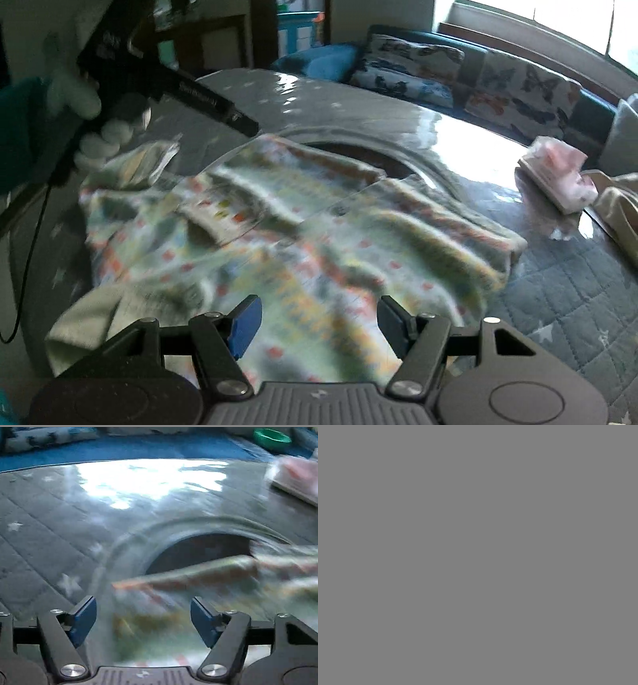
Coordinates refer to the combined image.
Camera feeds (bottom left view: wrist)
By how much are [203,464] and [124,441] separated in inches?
42.26

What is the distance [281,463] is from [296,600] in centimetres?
30.2

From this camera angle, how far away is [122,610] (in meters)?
0.227

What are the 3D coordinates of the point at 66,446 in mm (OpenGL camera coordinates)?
(-546, 651, -1257)

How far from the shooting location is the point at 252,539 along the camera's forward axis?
12.62 inches

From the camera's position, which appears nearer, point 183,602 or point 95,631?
point 95,631

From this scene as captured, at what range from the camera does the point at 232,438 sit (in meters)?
1.569

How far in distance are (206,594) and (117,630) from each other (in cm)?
9.9

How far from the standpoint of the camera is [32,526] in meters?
0.296

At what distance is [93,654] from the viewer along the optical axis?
0.194 meters

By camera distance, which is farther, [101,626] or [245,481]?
[245,481]

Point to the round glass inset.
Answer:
(175, 538)

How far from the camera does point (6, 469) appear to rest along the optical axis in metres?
1.018

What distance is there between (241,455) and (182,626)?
1413mm

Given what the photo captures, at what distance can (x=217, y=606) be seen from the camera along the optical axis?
0.242 metres

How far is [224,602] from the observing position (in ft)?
0.805

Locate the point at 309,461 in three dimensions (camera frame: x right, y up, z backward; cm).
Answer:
(29.8, 17.8, -38.0)

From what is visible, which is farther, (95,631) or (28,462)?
(28,462)
